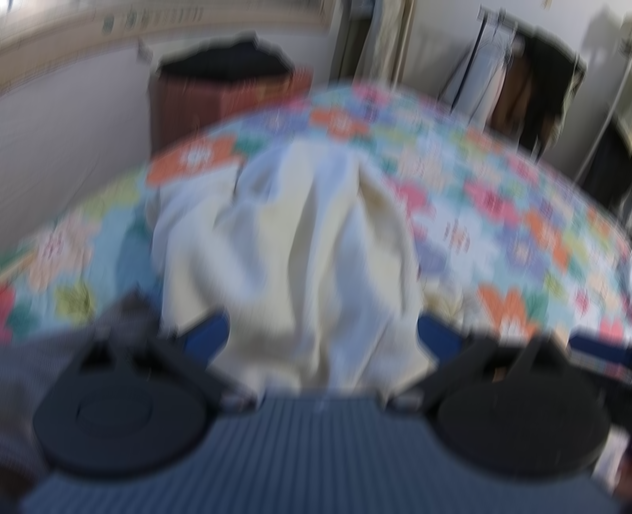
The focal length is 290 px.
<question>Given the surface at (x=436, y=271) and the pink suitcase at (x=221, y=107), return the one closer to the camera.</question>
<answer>The surface at (x=436, y=271) is closest.</answer>
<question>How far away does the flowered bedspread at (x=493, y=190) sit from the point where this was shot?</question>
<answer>The depth is 613 mm.</answer>
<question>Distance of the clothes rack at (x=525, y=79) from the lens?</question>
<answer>It's 995 mm away.</answer>
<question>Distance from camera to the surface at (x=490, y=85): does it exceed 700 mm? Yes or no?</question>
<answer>Yes</answer>
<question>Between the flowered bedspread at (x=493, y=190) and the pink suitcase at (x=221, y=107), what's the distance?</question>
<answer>roughly 680 mm</answer>
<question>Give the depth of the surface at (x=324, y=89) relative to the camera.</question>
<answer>Looks like 882 mm.</answer>
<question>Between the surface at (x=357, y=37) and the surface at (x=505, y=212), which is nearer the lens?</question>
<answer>Looks like the surface at (x=505, y=212).</answer>
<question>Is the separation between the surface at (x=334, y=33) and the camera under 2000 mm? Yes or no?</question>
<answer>Yes</answer>
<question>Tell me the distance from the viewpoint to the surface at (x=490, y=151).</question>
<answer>Maybe 828 mm.</answer>
